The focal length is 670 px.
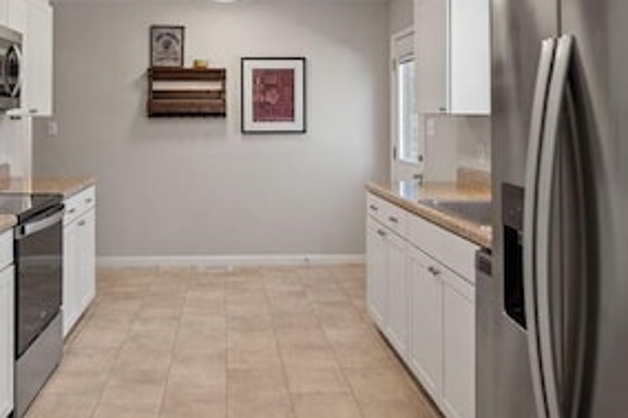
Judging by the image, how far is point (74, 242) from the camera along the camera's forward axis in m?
4.00

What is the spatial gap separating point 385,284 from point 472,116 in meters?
1.11

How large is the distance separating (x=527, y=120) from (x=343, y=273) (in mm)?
4839

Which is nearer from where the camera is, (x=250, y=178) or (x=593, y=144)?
(x=593, y=144)

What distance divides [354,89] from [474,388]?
4.15m

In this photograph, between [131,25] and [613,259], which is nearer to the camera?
[613,259]

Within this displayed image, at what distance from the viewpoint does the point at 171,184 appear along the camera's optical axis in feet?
20.2

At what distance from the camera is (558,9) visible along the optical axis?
3.87 ft

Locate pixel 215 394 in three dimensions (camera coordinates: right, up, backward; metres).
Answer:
(-0.49, -0.89, -3.33)

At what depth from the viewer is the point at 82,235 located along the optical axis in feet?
13.9

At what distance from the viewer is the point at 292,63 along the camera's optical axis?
621 centimetres

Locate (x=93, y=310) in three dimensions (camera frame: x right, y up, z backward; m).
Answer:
(-1.58, -0.71, -4.70)

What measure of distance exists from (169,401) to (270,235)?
3225 millimetres

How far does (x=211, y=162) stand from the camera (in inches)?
244

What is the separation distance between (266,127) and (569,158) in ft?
17.2

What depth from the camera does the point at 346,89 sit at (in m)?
6.34

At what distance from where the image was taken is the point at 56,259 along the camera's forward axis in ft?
11.1

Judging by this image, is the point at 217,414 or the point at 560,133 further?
the point at 217,414

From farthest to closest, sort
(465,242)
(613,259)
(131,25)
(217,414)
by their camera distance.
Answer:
(131,25), (217,414), (465,242), (613,259)

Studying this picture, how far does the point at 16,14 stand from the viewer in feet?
12.0

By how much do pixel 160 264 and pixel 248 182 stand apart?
113 cm

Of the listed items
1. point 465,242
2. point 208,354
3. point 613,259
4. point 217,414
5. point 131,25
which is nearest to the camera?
point 613,259

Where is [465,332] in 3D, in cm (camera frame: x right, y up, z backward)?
(55, -45, -265)
